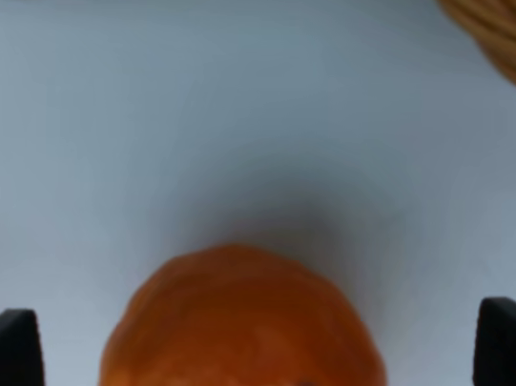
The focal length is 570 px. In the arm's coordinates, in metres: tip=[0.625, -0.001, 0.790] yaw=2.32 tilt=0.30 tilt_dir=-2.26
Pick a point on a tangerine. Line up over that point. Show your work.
Tangerine: pixel (242, 335)
Where the gripper would land: (259, 321)
Error right in the image ≈ -0.003 m
Error up in the image ≈ -0.002 m
Image right, in the arm's axes = (cos(yaw), sin(yaw)) = (cos(2.32), sin(2.32)) = (-0.681, 0.732)
Image up, in the arm's axes = (-sin(yaw), cos(yaw)) = (-0.732, -0.681)
Move = error right × image right + error up × image up = -0.003 × (-0.681, 0.732) + (-0.002) × (-0.732, -0.681) = (0.004, -0.001) m
Goal = tip + move = (0.625, -0.001) + (0.004, -0.001) = (0.629, -0.002) m
Length of the move = √(0.004² + (-0.001)²) = 0.004 m
Lined up before the move (within 0.02 m)? 0.004 < 0.02, so yes
